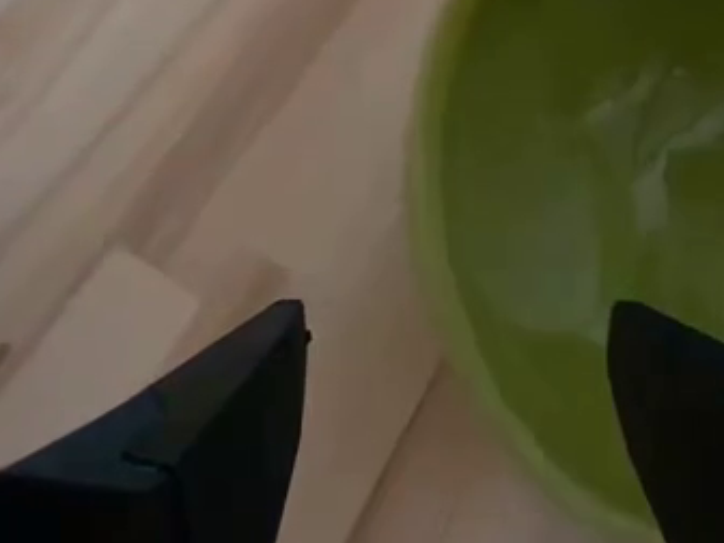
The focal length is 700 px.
Q1. What is the forward (approach-axis) distance from the jaw tips to the bowl at [664, 190]?
A1. Roughly 12.9 centimeters.

Q2. Which direction and how far sideways to align the fingertips with the bowl at [664, 190]?
A2. Best guess: 7.6 centimeters to the right.

